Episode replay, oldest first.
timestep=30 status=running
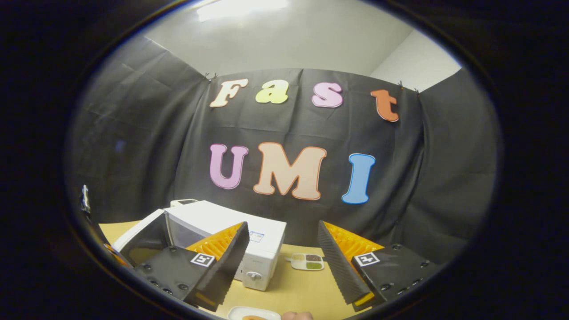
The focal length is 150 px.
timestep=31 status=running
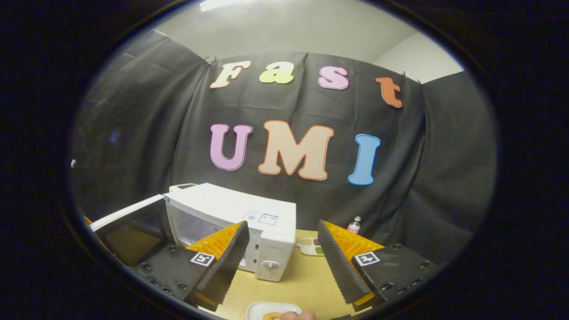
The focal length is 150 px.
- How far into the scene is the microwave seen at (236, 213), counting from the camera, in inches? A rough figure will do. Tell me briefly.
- Looks like 15 inches.
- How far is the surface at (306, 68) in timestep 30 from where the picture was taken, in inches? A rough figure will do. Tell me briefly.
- The camera is 33 inches from the surface at (306, 68) in timestep 30.
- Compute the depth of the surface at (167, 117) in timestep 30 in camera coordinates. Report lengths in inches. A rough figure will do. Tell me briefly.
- That's 28 inches.
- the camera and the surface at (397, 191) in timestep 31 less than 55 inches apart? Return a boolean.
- True
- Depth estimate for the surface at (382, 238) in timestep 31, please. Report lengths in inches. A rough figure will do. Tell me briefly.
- Around 27 inches.
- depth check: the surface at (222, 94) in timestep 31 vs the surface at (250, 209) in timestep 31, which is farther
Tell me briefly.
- The surface at (222, 94) in timestep 31 is the more distant one.
